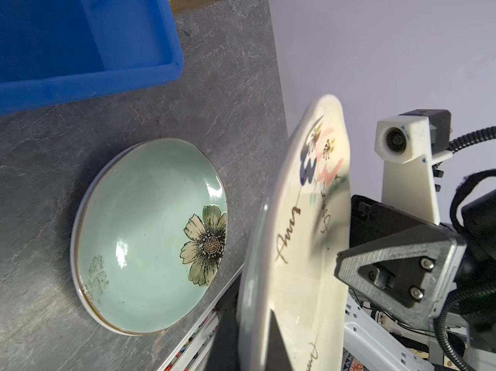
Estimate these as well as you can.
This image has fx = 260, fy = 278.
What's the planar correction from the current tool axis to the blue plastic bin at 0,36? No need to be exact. Left 18 cm; up 9 cm
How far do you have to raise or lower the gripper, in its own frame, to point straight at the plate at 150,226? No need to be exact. Down 8 cm
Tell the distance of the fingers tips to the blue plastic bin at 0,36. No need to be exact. 25 cm
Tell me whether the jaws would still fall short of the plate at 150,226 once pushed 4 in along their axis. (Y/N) Y
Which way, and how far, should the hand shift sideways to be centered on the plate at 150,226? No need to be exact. Left 10 cm
